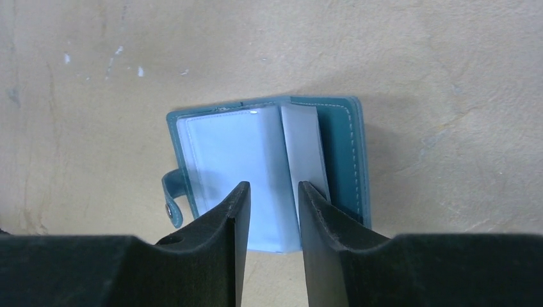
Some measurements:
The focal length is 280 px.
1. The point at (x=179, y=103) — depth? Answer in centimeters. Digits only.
18.8
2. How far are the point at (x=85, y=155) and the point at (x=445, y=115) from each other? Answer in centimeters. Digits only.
26.9
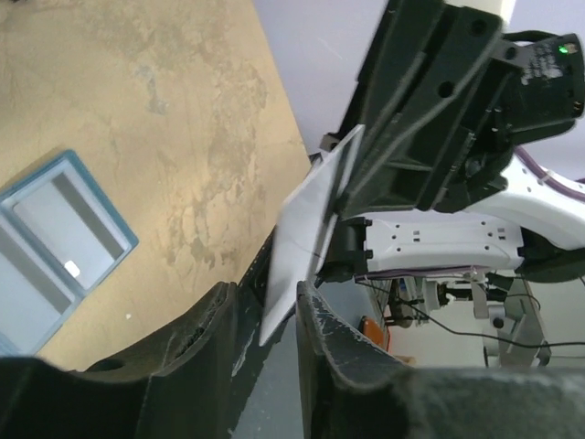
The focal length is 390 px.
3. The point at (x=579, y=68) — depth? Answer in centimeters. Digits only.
24.4
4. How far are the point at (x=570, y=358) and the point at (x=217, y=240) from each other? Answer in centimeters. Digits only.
67.4
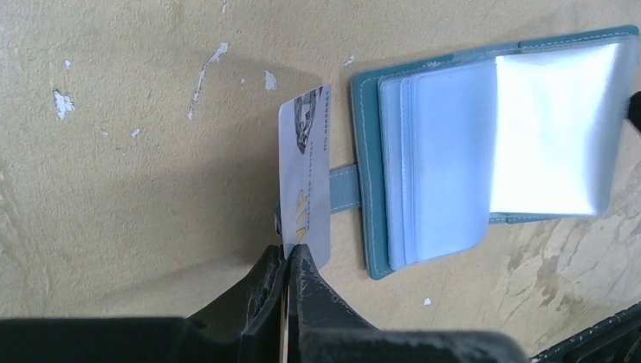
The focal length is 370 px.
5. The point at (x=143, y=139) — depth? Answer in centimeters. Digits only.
13.0
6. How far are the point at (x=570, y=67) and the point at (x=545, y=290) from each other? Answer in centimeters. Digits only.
18.7
